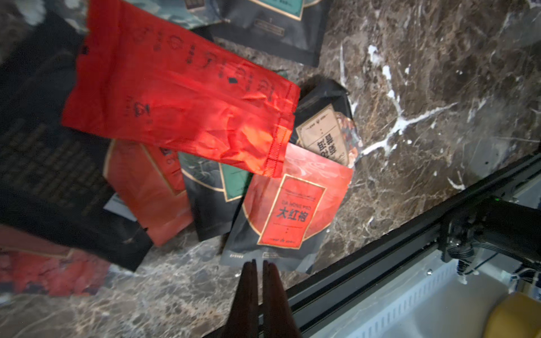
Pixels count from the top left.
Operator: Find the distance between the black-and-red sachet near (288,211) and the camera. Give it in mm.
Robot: ~132 mm
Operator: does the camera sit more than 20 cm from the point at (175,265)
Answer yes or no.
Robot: no
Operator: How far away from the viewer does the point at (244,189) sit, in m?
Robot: ~0.119 m
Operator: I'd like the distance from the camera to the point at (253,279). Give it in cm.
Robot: ~7.6 cm
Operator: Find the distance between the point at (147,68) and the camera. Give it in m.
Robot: ~0.080 m
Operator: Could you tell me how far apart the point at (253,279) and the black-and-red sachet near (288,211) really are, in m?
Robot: ~0.061 m
